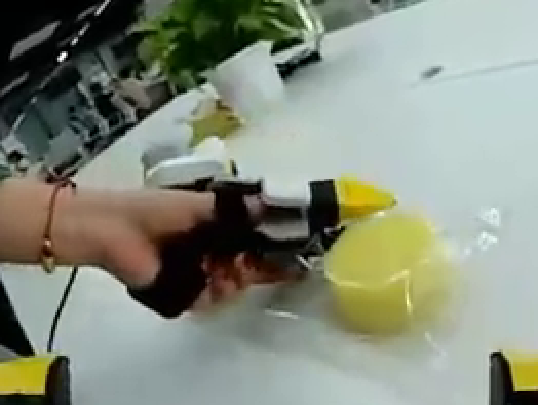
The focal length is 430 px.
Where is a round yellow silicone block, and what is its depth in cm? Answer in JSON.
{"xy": [391, 270], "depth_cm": 23.6}
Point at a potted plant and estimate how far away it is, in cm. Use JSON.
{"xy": [218, 31], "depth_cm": 82.8}
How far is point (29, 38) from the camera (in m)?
4.917
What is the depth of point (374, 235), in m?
0.274
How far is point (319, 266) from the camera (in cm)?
33.7
